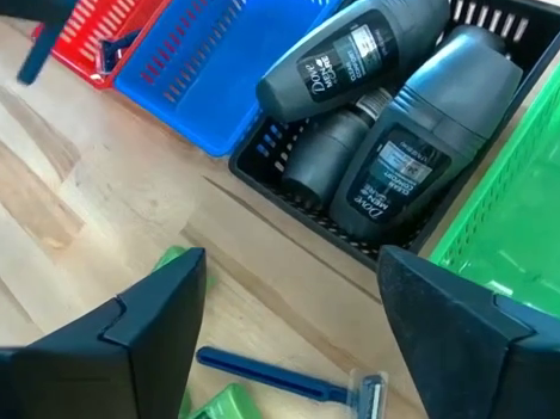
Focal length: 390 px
Say how far the tool tip is from the green basket at (545, 240). (Unit: m) Answer in a sentence.
The distance separating the green basket at (545, 240) from the fingertips is 0.172 metres.
Say how far the tool tip is from the black basket at (534, 24). (Unit: m) Answer in a sentence.
The distance separating the black basket at (534, 24) from the fingertips is 0.186 metres.
